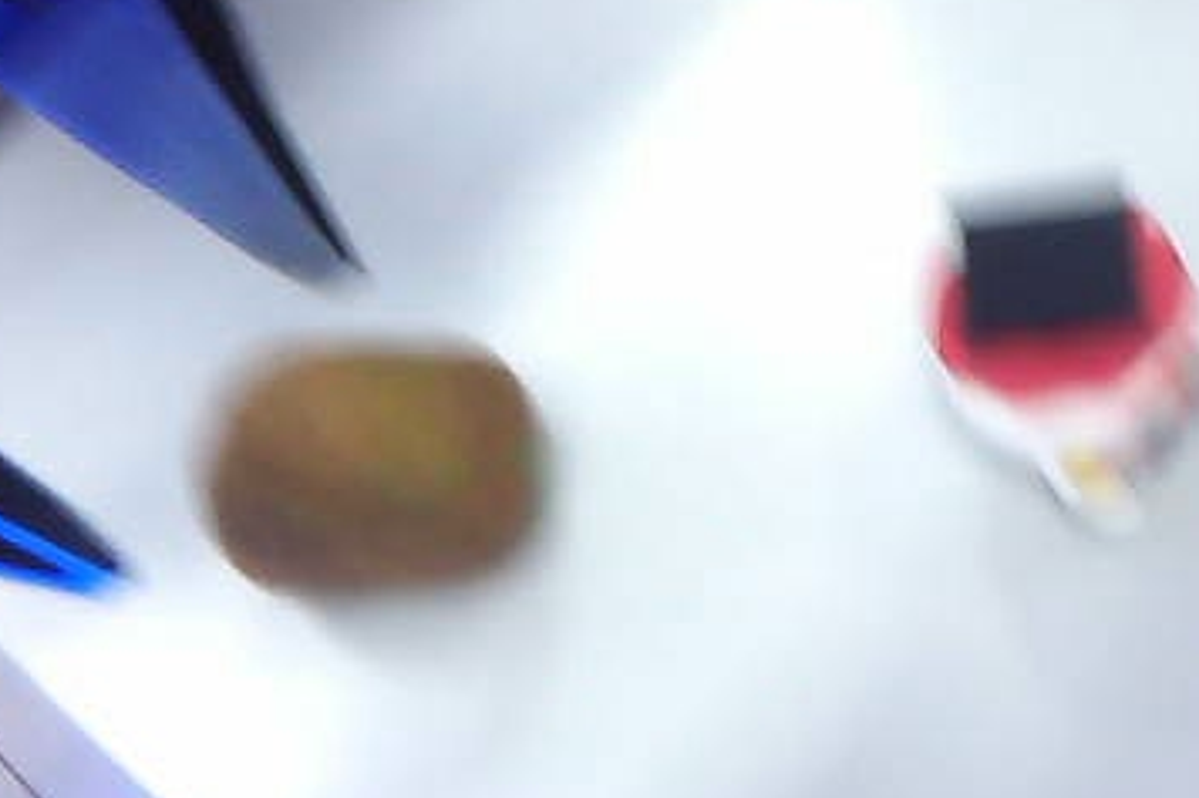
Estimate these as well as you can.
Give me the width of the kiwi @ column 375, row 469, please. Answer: 6.6 centimeters or so.
